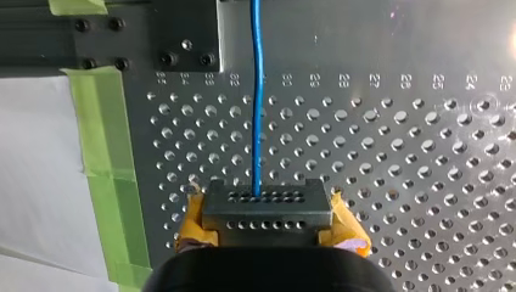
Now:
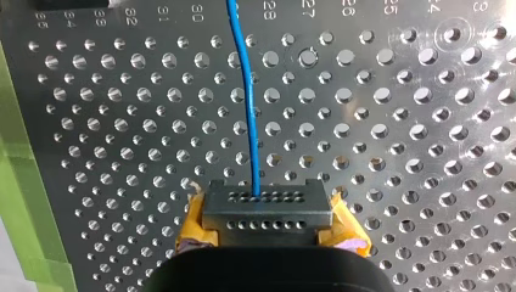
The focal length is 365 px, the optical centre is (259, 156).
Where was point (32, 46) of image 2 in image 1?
[151, 95]
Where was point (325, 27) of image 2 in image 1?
[387, 94]
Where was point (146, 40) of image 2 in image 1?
[245, 96]
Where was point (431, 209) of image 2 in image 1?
[462, 233]
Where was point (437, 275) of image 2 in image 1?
[465, 286]
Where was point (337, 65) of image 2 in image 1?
[394, 121]
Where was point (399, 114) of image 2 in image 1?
[440, 160]
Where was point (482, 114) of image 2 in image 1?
[504, 163]
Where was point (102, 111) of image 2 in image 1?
[201, 146]
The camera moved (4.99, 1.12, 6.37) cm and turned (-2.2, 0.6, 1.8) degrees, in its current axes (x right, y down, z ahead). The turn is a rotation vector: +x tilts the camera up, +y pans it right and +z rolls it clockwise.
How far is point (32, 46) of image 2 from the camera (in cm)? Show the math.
Same point in image 1: (151, 95)
Lens distortion: small
Without the rotation = (151, 95) rotated by (2.2, -0.6, -1.8) degrees = (144, 84)
Parallax in x = 144 − 32 = 112 px
Pixels from centre = 144 − 259 = -115 px
Depth = (focal length × move right − pixels from centre × move ahead) ÷ parallax = (365 × 4.99 − (-115) × 6.37) ÷ 112 = (1821.35 − (-732.55)) ÷ 112 = 2553.9 ÷ 112 = 22.8 cm
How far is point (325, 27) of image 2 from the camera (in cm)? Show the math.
Same point in image 1: (387, 94)
Lens distortion: small
Without the rotation = (387, 94) rotated by (2.2, -0.6, -1.8) degrees = (381, 76)
Parallax in x = 381 − 325 = 56 px
Pixels from centre = 381 − 259 = 122 px
Depth = (focal length × move right − pixels from centre × move ahead) ÷ parallax = (365 × 4.99 − 122 × 6.37) ÷ 56 = (1821.35 − 777.14) ÷ 56 = 1044.21 ÷ 56 = 18.6 cm
